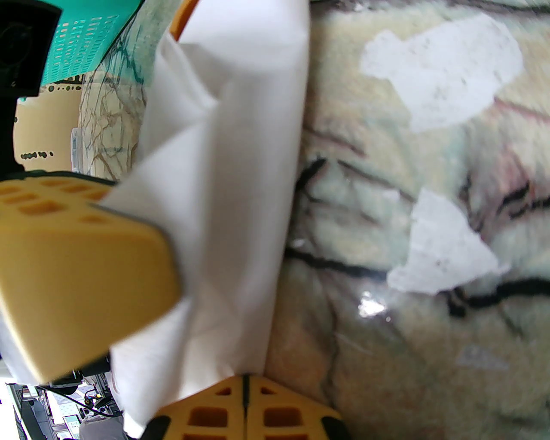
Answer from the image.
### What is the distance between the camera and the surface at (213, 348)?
8.3 cm

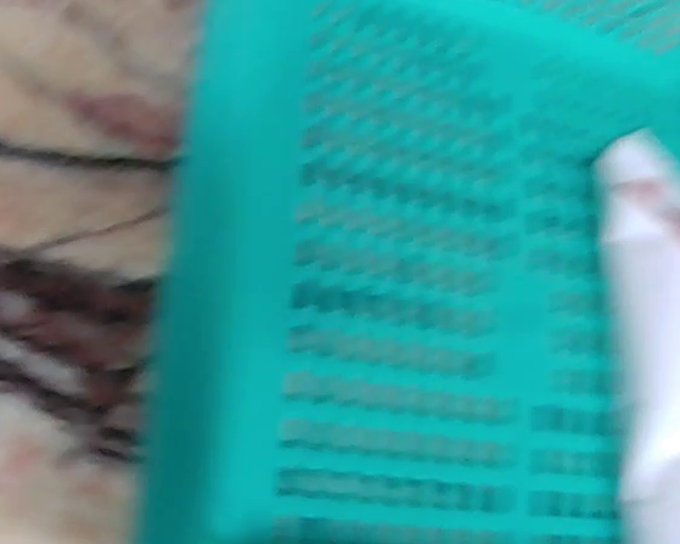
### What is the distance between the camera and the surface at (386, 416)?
26.0 cm

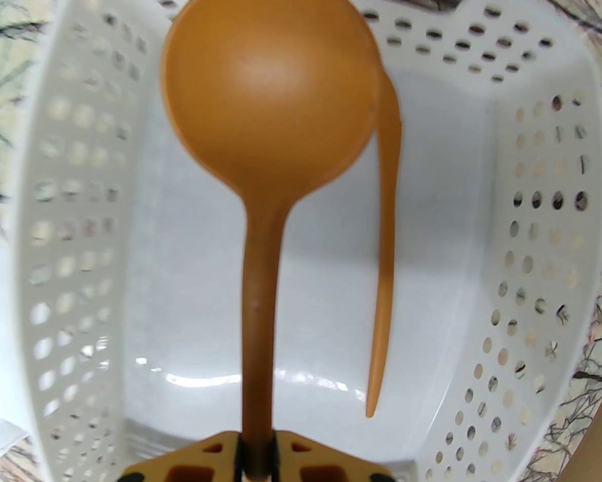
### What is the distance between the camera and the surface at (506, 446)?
11.1 cm

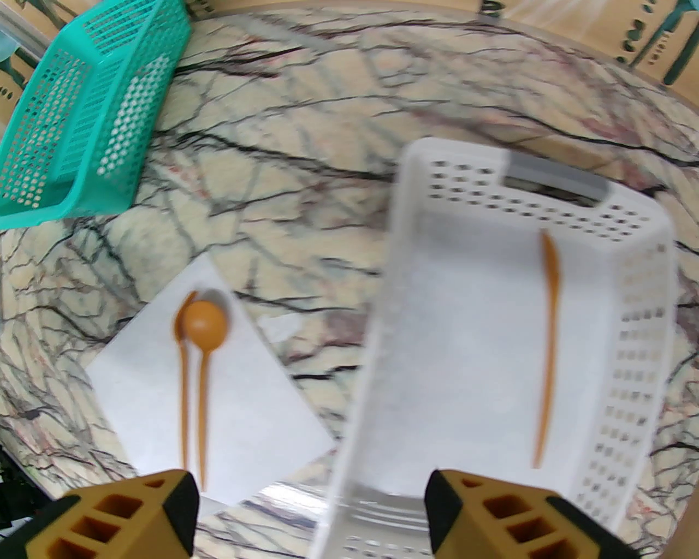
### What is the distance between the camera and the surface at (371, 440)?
26.0 cm

